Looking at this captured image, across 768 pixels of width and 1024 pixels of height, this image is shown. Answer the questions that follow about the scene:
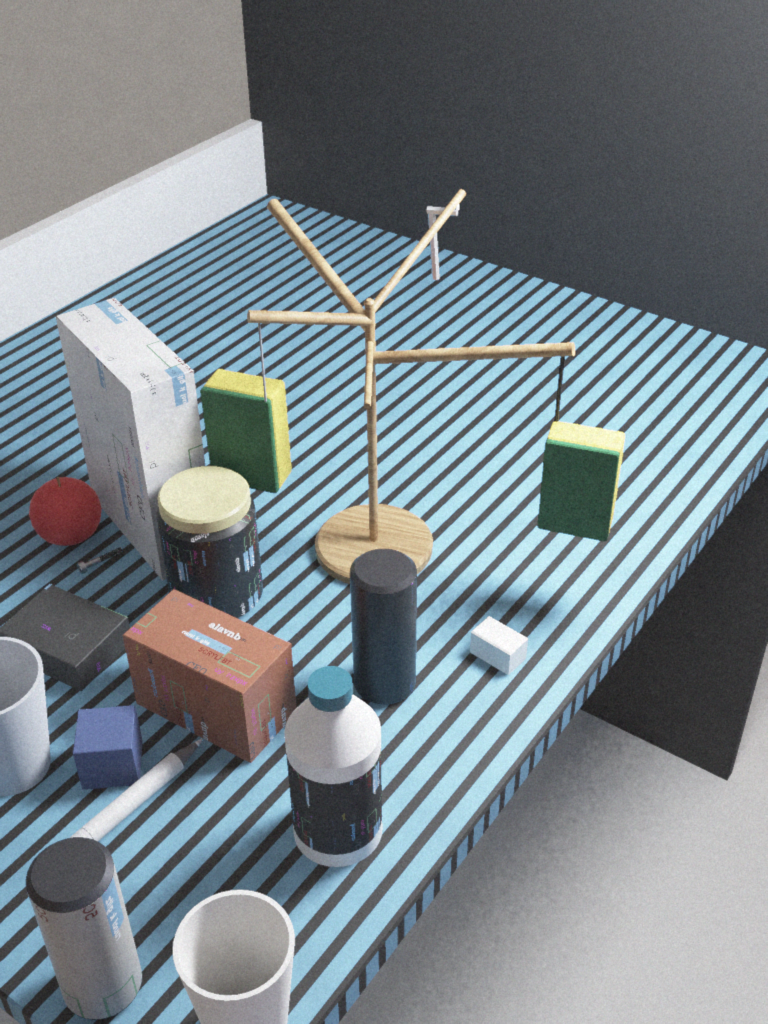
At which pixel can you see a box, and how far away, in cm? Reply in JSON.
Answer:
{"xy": [211, 674], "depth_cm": 92.6}

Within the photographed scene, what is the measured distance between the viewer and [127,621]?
1.053 m

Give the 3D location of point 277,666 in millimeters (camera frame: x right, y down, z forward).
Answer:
(-84, 121, 945)

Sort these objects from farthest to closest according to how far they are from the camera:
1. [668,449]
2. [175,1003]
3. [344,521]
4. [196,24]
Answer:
[196,24], [668,449], [344,521], [175,1003]

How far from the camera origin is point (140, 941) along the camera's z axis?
0.843m

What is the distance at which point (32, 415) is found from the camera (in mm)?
1346

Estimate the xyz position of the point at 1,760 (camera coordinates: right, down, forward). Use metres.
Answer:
(-0.288, 0.187, 0.906)

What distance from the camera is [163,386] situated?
101.4cm

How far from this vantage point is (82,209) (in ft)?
4.931

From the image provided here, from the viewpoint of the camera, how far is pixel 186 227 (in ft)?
5.482

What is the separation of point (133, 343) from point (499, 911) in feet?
3.395

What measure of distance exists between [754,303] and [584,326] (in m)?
0.201

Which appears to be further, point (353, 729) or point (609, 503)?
point (609, 503)

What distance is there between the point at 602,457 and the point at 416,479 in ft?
1.019

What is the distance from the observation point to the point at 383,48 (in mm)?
1532

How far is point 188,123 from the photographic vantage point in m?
3.976

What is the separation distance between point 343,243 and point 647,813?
0.960 meters

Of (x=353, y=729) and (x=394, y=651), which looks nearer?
(x=353, y=729)

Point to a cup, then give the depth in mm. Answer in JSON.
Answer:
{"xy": [236, 959], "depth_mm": 787}
